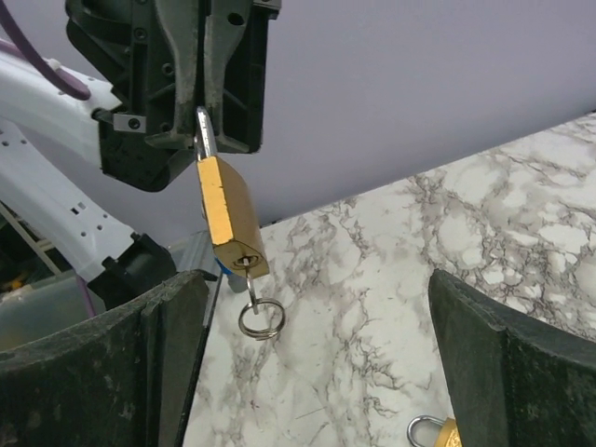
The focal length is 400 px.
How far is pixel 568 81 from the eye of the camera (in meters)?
0.666

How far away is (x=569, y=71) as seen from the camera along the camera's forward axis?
0.658 metres

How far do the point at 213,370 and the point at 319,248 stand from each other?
228 millimetres

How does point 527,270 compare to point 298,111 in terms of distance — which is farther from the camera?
point 298,111

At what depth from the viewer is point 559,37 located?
632 millimetres

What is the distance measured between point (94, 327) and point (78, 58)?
675 millimetres

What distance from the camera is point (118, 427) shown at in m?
0.091

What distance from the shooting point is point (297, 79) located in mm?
669

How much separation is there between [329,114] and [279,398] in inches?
18.51

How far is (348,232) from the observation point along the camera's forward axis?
0.615 m

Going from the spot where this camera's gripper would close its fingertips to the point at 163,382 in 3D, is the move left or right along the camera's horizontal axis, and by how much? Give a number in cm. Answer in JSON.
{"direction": "left", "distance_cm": 4.4}

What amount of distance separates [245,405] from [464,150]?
575mm

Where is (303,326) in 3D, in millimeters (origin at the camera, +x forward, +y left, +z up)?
(486, -7, -124)

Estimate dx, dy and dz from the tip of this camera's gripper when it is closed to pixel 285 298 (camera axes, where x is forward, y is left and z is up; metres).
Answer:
(0.394, 0.022, -0.080)

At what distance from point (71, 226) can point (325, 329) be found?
0.981 ft

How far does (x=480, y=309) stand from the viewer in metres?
0.096

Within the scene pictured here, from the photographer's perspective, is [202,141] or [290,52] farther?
[290,52]

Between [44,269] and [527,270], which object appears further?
[44,269]

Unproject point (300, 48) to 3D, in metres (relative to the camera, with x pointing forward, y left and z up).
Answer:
(0.645, -0.005, 0.278)

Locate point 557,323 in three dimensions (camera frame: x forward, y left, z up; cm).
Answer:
(35.4, -24.0, -9.3)

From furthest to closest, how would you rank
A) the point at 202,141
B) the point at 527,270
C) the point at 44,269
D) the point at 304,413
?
the point at 44,269
the point at 527,270
the point at 304,413
the point at 202,141

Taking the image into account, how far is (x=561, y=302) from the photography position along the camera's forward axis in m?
0.370

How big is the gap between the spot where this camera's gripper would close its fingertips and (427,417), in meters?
0.252

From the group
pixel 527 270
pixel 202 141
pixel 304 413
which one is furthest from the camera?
pixel 527 270

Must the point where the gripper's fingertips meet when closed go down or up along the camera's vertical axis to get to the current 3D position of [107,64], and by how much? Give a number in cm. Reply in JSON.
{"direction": "up", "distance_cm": 13.4}

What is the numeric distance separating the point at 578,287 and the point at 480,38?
448mm

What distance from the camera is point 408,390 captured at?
0.360 m
